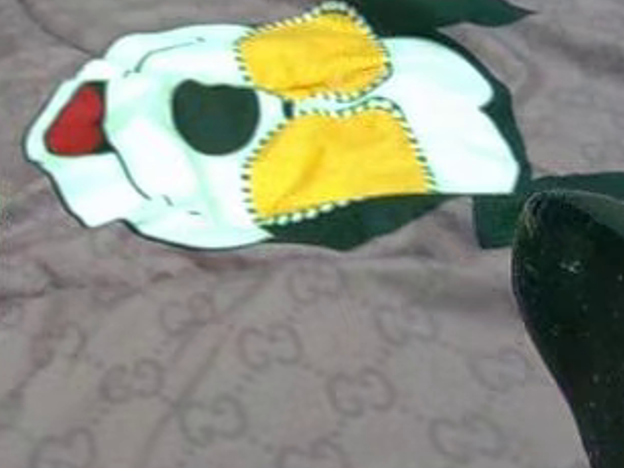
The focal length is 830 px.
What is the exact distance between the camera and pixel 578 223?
95mm

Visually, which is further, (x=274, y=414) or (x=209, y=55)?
(x=209, y=55)

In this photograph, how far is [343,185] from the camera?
301 millimetres

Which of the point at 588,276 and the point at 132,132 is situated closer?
the point at 588,276

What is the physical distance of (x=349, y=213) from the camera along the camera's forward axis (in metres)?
0.270

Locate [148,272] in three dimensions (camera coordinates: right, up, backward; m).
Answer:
(-0.050, -0.012, -0.252)

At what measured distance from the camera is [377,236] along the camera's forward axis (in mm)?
253

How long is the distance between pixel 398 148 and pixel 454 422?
135 mm

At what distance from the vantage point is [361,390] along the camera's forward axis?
0.208m

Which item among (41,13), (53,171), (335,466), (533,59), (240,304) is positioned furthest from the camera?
(41,13)

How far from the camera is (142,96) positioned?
33.8 centimetres

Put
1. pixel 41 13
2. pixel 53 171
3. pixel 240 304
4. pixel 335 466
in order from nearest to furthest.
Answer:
pixel 335 466 < pixel 240 304 < pixel 53 171 < pixel 41 13

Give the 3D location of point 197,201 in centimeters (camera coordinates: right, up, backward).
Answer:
(-4.1, 1.2, -29.2)

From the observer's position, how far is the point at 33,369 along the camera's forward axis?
217 millimetres

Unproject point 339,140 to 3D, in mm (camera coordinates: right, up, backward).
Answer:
(10, 36, -322)

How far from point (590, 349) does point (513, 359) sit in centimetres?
12.9

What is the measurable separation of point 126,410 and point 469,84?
0.671 feet

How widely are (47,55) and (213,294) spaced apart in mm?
192

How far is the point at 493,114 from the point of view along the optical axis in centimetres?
33.1

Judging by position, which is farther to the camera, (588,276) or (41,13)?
(41,13)

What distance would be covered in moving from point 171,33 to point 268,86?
65 millimetres

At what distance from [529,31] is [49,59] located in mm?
211

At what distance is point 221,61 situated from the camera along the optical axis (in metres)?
0.362
